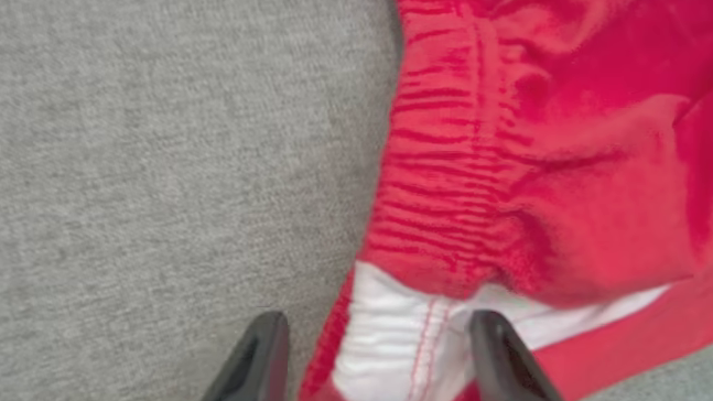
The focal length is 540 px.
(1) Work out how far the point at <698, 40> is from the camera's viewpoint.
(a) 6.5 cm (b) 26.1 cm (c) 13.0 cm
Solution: c
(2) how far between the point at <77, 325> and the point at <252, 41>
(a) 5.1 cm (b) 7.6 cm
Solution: b
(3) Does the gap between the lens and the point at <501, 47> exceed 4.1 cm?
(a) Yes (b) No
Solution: a
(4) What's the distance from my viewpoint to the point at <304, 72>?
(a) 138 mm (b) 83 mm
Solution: a
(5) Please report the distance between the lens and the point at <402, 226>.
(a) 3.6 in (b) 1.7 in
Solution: a
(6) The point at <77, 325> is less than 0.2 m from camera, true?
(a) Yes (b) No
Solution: a
